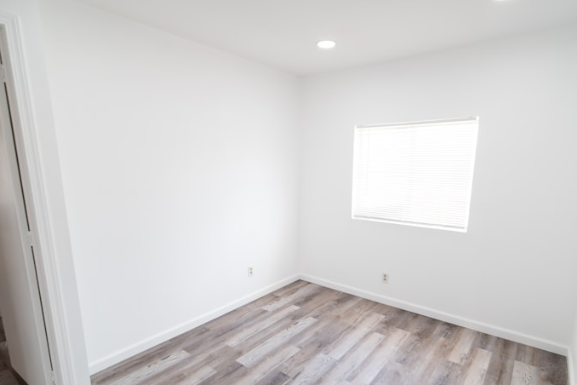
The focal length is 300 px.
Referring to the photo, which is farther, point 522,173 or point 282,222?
point 282,222

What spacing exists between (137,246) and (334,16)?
7.55 feet

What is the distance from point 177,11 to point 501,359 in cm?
364

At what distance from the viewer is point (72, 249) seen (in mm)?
2012

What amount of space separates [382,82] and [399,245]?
5.74ft

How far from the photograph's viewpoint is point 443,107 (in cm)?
286

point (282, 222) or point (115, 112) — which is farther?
point (282, 222)

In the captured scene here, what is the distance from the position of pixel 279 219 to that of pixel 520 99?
264 cm

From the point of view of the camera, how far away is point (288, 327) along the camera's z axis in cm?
282

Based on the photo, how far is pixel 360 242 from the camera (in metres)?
3.50

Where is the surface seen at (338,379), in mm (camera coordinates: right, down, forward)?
(379, 1409, 2096)

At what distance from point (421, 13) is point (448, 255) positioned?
2.10 meters

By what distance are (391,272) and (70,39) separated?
3402 millimetres

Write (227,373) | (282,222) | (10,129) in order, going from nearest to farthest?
(10,129), (227,373), (282,222)

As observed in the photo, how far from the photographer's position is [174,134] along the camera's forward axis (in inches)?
104

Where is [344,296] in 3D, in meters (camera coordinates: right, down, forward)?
(0.70, 1.30, 3.54)

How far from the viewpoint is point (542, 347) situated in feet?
7.78

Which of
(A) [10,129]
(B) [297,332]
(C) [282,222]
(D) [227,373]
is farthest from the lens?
(C) [282,222]

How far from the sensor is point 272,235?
369cm

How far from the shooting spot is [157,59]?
2.55 meters

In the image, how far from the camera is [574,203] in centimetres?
225

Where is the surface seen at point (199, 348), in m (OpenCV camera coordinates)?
(-0.76, 1.36, 2.49)

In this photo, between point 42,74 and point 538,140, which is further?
point 538,140
